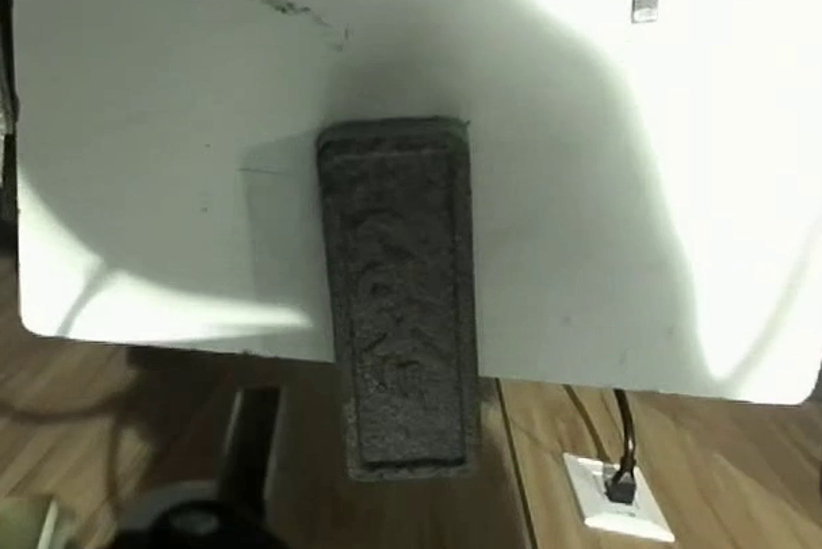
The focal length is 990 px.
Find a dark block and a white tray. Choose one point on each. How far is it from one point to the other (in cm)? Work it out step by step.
Dark block: pixel (404, 304), depth ~ 33.4 cm
White tray: pixel (156, 98), depth ~ 34.7 cm
Offset in the image plane ~ 11.2 cm
Depth offset = 34.7 - 33.4 = 1.3 cm
Distance = sqrt(offset in the image plane**2 + depth offset**2) = sqrt(11.2**2 + 1.3**2) = 11.3 cm
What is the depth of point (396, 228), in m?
0.33
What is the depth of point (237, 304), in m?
0.37
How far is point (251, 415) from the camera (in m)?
0.14
